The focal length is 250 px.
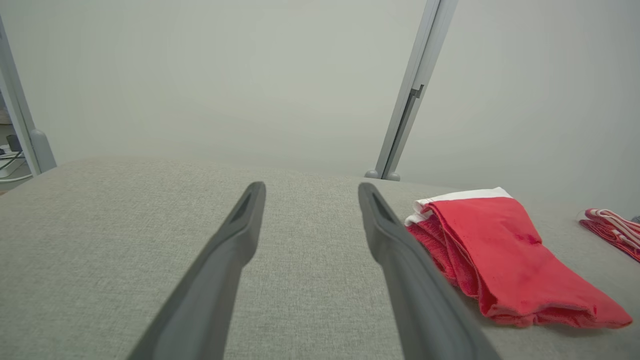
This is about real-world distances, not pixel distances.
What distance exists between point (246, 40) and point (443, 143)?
1.943 feet

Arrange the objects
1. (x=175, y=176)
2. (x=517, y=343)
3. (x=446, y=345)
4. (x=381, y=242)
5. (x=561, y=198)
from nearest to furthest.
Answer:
(x=446, y=345)
(x=381, y=242)
(x=517, y=343)
(x=175, y=176)
(x=561, y=198)

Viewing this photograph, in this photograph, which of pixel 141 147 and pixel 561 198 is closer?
pixel 141 147

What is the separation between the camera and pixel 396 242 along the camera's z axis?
74 mm

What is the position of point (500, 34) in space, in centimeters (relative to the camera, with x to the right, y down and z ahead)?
(43.8, -33.5, 56.8)

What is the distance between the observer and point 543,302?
0.622 feet

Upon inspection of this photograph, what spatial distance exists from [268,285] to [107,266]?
141 mm

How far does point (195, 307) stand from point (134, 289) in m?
0.191

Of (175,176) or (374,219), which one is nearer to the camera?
(374,219)

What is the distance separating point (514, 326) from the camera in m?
0.206

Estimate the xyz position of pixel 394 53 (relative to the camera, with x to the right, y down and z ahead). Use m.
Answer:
(0.182, -0.288, 0.584)

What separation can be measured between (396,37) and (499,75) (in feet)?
0.972

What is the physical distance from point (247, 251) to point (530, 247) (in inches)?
11.91

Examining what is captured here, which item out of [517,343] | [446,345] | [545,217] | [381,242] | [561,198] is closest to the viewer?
[446,345]

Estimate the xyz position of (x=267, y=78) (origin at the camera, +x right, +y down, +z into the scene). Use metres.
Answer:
(-0.127, -0.235, 0.602)

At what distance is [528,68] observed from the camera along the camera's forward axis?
0.607 meters

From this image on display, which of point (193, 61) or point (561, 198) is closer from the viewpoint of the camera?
point (193, 61)

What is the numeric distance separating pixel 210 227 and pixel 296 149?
45.7 centimetres

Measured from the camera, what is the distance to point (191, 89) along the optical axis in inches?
23.94

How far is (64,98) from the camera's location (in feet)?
1.984

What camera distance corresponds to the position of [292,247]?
25.1 centimetres

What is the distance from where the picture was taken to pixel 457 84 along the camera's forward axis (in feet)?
2.050

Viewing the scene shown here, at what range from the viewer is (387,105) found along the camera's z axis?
2.111ft
